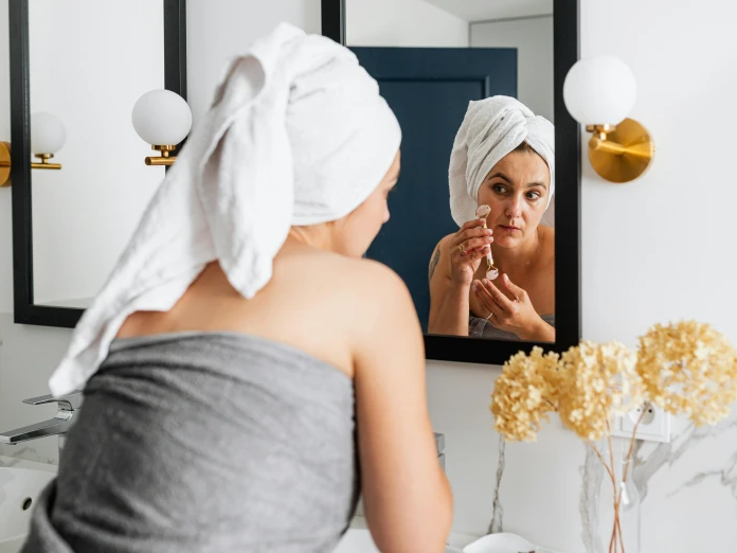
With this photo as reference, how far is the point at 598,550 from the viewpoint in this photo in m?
1.21

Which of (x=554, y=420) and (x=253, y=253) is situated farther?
(x=554, y=420)

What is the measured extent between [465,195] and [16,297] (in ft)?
3.75

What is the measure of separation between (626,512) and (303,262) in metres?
0.70

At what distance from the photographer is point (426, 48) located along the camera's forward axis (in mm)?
1303

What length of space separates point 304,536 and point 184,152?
16.9 inches

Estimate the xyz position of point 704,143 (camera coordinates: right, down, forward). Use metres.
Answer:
(0.48, -0.19, 1.11)

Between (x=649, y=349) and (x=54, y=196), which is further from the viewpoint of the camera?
(x=54, y=196)

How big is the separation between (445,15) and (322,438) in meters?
0.78

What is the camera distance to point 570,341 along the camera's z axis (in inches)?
47.0

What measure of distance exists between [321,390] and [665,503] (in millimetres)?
657

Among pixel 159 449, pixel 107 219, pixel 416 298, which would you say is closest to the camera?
pixel 159 449

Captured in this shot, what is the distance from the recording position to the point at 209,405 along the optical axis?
753 mm

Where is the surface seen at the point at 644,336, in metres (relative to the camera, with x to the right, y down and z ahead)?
(0.37, 0.08, 1.04)

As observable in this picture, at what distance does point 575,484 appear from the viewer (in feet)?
4.02

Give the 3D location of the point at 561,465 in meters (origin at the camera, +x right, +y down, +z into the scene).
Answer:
(0.31, 0.30, 1.24)

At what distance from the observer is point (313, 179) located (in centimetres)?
87

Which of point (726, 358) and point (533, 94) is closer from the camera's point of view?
point (726, 358)

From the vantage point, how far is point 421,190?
4.30 ft

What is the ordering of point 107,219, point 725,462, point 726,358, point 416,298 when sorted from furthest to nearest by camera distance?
point 107,219 → point 416,298 → point 725,462 → point 726,358

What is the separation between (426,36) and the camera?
1.30 metres

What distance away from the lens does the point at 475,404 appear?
1.31m

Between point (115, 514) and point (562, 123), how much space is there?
834 mm
